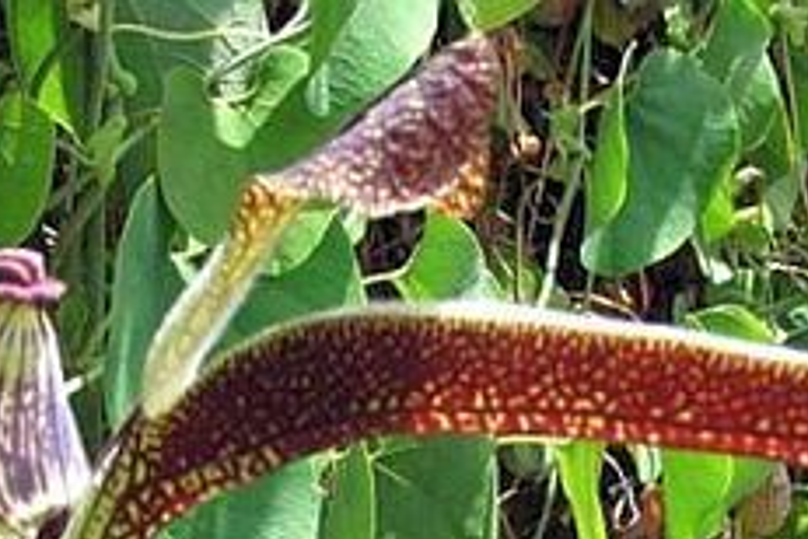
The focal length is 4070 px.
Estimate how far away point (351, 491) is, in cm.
60.1
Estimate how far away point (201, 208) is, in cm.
57.3
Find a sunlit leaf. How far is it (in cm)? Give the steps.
Pixel: (666, 162)
Edges: (617, 274), (697, 64)
Apparent size = √((697 − 617)² + (274 − 64)²) = 225 px
Real size ≈ 4.3 cm
Depth = focal length × real size / apparent size = 4070 × 4.3 / 225 = 77.8 cm
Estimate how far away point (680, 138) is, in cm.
78.4
